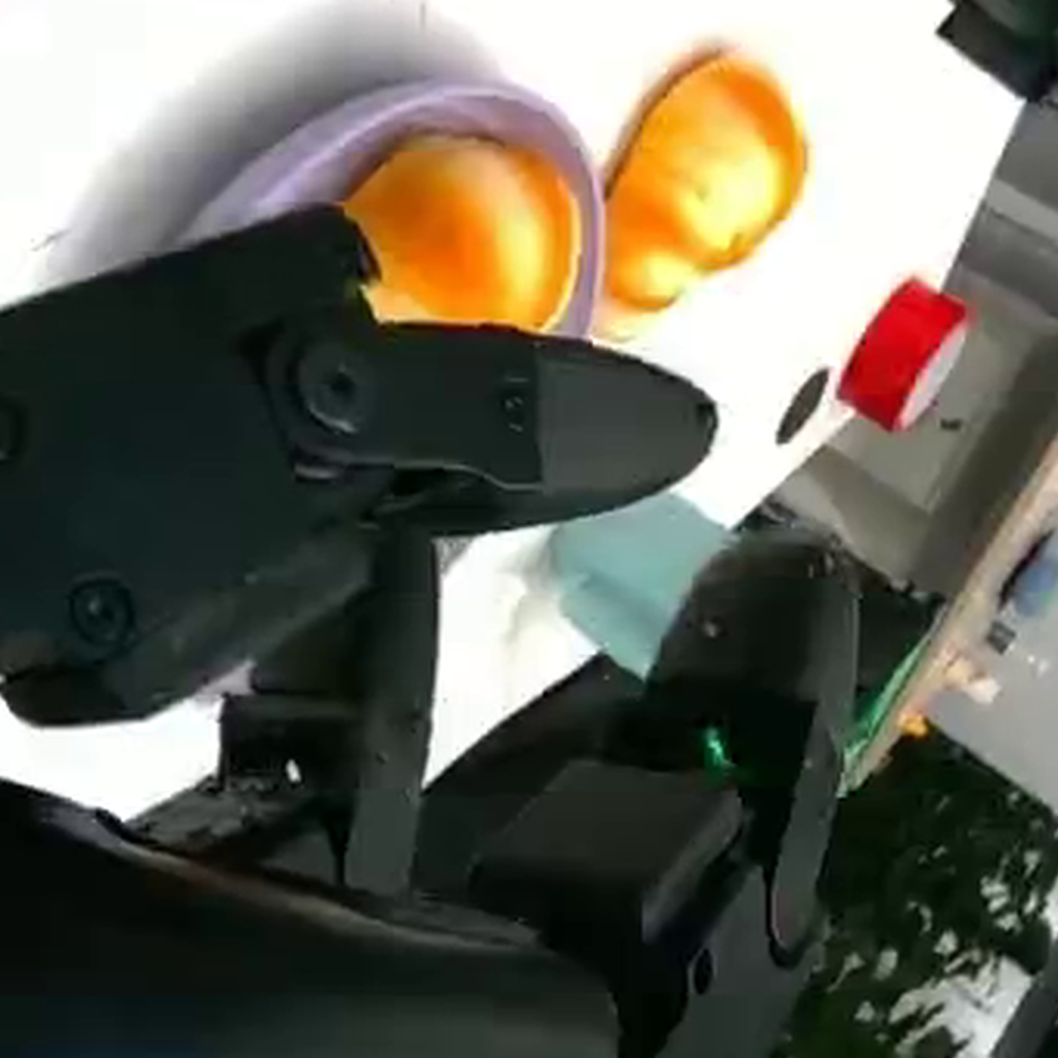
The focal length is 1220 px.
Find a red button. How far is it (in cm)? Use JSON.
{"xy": [904, 355], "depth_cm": 78.8}
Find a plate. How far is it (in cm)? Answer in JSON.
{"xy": [426, 116], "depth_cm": 31.0}
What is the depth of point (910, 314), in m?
0.784
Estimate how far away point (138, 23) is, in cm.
23.9
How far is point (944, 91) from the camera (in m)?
0.631
